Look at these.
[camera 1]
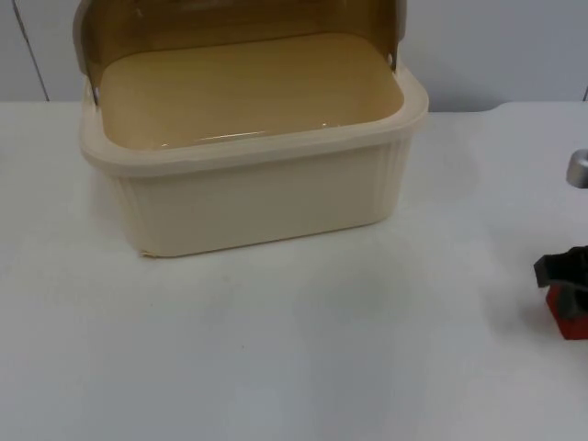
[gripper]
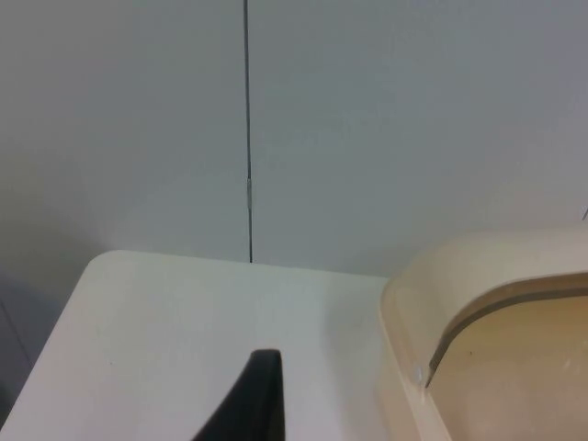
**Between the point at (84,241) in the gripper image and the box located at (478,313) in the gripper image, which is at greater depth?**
The point at (84,241) in the gripper image.

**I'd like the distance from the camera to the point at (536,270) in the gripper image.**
16 in.

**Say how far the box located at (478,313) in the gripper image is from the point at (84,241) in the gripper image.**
22 in.

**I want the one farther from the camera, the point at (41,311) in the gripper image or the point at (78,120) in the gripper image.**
The point at (41,311) in the gripper image.

